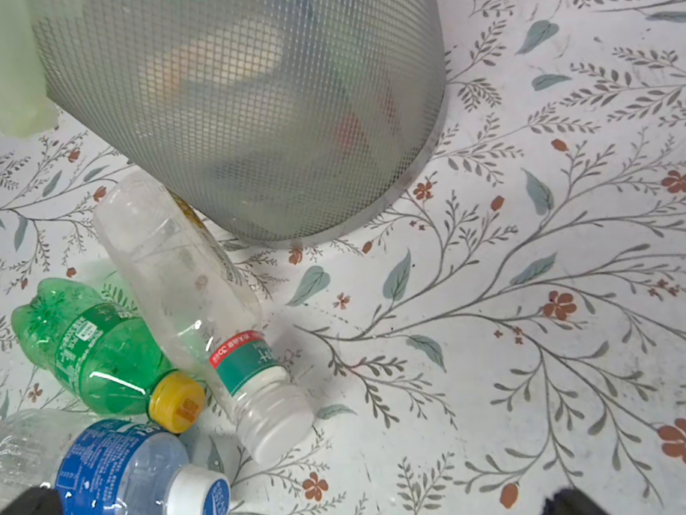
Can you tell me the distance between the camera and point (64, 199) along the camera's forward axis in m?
0.473

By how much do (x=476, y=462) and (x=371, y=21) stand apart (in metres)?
0.211

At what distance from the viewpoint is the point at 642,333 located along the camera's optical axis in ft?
0.870

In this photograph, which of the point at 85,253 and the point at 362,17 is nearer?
the point at 362,17

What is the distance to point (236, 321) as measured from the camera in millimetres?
295

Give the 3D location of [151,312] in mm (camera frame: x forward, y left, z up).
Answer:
(298, 117, -30)

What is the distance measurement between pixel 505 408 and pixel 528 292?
2.41 inches

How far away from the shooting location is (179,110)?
0.221 m

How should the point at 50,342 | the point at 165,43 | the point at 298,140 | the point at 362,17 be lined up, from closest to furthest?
the point at 165,43 → the point at 362,17 → the point at 298,140 → the point at 50,342

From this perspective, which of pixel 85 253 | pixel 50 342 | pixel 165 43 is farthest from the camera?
pixel 85 253

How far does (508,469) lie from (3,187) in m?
0.548

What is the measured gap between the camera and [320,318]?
328 millimetres

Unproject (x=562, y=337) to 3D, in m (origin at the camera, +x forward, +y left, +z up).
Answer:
(0.277, -0.114, -0.039)

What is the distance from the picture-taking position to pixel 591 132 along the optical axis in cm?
31.5

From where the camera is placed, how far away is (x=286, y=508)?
0.290 metres

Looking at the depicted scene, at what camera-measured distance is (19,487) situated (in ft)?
0.939

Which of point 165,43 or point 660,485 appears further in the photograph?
point 660,485

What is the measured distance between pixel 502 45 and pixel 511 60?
0.054 ft

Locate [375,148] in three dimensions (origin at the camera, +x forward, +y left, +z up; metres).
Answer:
(0.298, -0.018, 0.061)

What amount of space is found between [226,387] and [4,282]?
1.034 feet

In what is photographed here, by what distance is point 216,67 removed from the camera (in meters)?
0.206

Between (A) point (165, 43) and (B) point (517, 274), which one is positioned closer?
(A) point (165, 43)

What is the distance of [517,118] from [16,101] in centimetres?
28.7
